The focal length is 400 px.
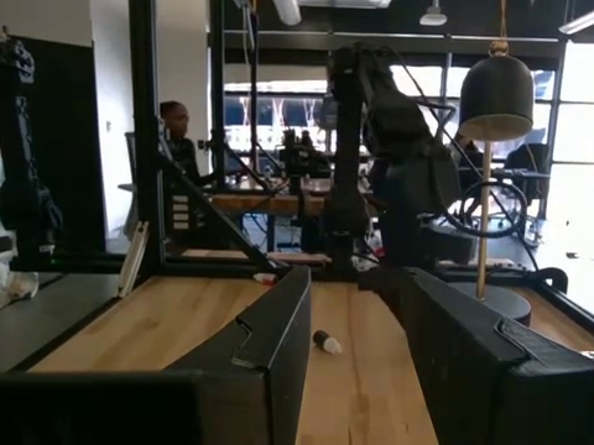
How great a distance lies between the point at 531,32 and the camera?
4.490 metres

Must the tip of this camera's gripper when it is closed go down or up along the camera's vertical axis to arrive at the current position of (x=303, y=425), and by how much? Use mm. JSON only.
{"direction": "down", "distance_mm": 175}

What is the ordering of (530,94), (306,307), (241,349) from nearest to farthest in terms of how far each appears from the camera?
(241,349) → (306,307) → (530,94)

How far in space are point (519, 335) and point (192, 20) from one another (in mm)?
4628

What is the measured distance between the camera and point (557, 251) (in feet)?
13.233

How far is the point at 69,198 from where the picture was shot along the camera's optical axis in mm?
3517

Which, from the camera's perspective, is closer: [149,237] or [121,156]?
[149,237]

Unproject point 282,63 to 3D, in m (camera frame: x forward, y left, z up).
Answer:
(5.129, 0.172, 2.021)

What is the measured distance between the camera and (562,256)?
390.5 cm

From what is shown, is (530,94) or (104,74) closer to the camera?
(530,94)

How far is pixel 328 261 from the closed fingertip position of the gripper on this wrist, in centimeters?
68.5

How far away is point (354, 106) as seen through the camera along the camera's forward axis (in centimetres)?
69.0

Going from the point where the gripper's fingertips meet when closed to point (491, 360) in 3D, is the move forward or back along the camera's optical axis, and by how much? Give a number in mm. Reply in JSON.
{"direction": "back", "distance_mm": 49}

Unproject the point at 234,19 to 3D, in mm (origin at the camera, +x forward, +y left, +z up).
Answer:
(4243, 645, 2128)

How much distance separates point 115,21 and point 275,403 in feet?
13.910

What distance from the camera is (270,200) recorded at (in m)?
1.837

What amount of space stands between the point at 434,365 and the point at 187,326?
553mm

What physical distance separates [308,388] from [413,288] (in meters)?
0.382

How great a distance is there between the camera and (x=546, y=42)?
447.0 cm

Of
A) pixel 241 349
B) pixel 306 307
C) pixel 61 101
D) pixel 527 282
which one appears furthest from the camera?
pixel 61 101

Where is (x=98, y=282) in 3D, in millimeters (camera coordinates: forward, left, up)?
(780, 369, -112)

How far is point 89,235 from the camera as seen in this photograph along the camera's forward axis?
11.806 ft

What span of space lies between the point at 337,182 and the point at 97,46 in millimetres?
3547

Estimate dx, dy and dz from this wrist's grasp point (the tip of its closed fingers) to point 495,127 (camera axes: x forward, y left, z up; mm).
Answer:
(420, -252, 148)

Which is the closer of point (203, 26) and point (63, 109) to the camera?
point (63, 109)

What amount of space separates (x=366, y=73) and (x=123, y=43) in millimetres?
3756

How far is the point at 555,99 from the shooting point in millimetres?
4505
